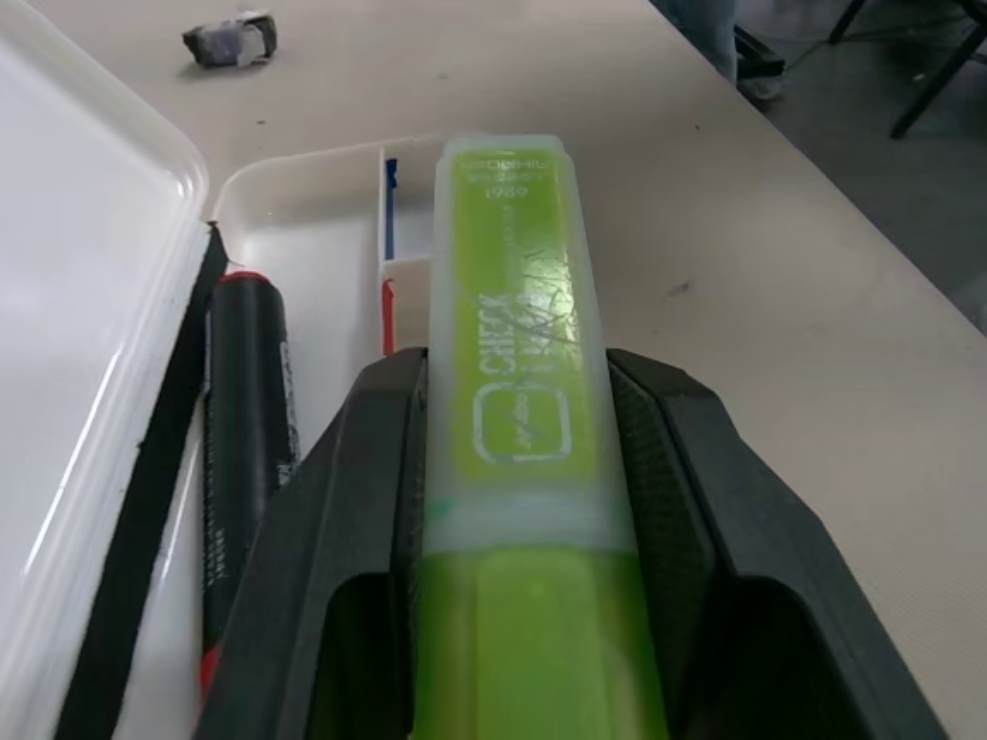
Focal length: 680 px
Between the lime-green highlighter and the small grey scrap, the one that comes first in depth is the lime-green highlighter.
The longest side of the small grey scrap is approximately 3.8 centimeters.
